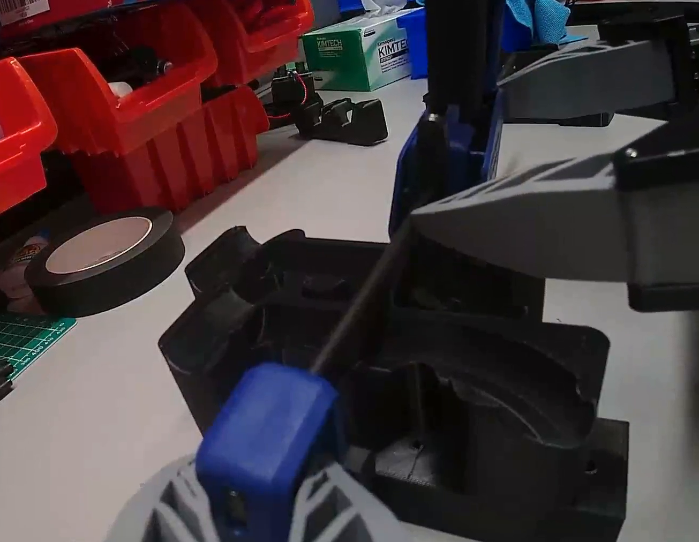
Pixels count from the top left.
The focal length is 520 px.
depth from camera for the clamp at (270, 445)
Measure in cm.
9.7 centimetres.

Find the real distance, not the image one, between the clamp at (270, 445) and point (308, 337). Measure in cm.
5.9 centimetres.

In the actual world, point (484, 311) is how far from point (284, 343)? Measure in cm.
6.1 centimetres.

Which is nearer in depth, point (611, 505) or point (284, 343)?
Point (611, 505).

